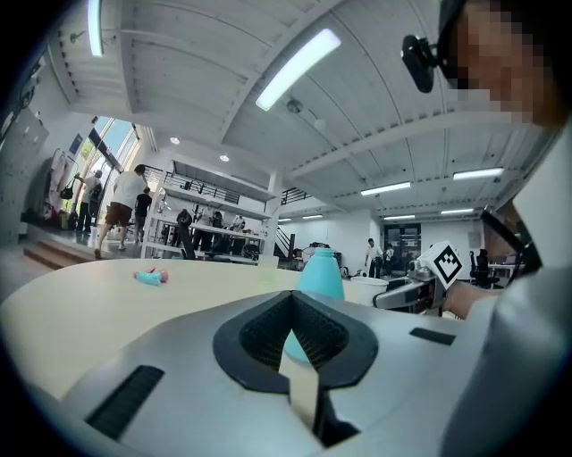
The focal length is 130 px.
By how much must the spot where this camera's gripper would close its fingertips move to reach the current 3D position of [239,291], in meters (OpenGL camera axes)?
(-0.138, -0.121, -0.226)

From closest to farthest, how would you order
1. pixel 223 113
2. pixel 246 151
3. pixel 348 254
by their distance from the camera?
1. pixel 223 113
2. pixel 246 151
3. pixel 348 254

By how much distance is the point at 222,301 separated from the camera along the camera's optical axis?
25.3 cm

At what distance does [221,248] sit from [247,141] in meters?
2.310

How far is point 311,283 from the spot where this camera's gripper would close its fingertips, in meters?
0.056

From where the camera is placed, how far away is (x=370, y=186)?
3.490 metres

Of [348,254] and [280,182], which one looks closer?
[280,182]

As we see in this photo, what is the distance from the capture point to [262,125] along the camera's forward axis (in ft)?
6.787

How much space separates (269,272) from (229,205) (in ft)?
6.337

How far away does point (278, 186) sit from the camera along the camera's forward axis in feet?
10.203

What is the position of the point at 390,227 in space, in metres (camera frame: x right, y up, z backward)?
(4.815, 0.020, -5.487)

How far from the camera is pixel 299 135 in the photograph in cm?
221.4

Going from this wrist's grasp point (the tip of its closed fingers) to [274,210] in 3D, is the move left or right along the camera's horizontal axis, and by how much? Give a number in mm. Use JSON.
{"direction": "left", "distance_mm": 279}

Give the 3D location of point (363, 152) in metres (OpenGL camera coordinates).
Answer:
(1.509, 1.516, -2.295)

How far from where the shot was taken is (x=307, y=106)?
1.604 metres

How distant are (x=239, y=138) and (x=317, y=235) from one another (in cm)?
459.7

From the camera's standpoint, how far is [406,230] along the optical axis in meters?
4.985

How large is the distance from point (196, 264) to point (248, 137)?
109.38 inches

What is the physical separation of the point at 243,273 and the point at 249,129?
8.783ft

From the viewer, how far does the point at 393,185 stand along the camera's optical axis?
8.124 feet

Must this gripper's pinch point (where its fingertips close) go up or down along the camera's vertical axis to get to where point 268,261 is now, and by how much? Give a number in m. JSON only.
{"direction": "down", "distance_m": 0.071}

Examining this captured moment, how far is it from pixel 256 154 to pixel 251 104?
48.69 inches

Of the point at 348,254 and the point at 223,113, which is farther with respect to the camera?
the point at 348,254

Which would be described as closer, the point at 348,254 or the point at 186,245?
the point at 186,245

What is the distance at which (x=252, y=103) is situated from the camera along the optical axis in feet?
5.339

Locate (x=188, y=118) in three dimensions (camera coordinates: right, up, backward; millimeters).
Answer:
(-1890, 2079, -1780)

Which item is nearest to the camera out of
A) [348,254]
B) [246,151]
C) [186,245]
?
[186,245]
